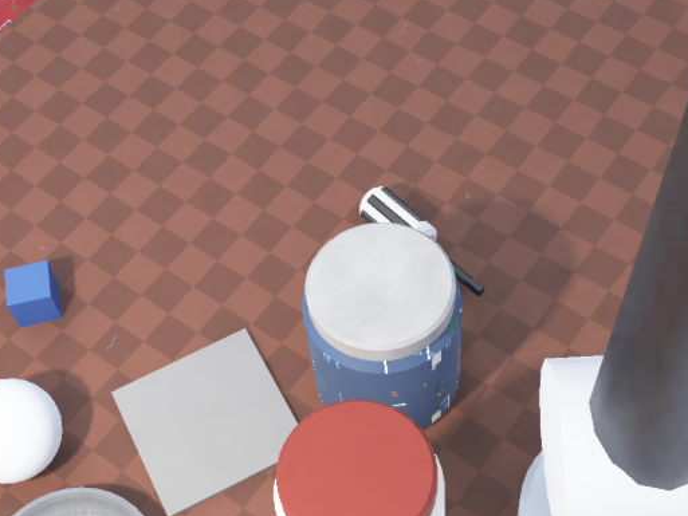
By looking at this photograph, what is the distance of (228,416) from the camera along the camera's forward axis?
659 mm

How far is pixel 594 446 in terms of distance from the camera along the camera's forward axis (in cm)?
47.6

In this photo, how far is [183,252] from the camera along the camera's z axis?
72.6 cm

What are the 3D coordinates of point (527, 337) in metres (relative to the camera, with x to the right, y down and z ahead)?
(0.106, 0.046, 0.678)

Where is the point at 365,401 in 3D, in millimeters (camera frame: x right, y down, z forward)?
(9, 61, 498)

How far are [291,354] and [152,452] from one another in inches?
3.86

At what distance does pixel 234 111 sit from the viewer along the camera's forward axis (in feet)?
2.578

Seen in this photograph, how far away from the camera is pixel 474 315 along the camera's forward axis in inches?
27.08

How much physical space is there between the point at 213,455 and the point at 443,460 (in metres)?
0.127

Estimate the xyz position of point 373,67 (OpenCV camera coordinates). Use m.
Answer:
(0.020, -0.130, 0.799)

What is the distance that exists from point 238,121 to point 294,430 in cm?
33.5

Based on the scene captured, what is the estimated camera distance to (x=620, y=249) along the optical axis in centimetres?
70.6

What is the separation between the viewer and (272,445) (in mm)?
647

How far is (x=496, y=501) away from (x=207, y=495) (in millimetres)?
156

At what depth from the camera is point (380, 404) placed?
497 millimetres

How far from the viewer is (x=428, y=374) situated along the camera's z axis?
1.952 feet
